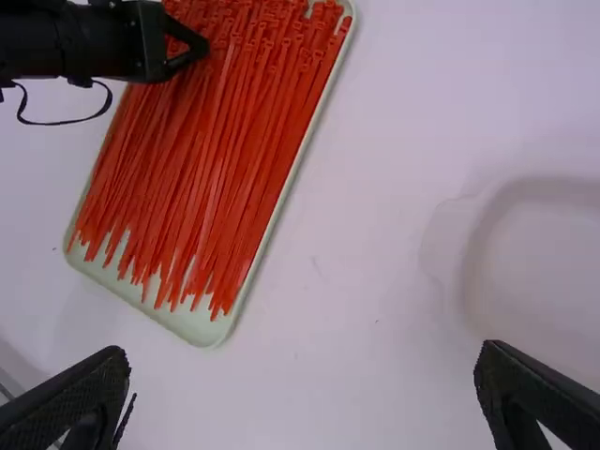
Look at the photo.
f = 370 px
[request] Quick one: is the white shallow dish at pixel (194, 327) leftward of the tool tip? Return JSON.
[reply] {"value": true}
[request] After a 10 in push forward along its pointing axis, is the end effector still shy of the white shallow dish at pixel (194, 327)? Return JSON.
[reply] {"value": false}
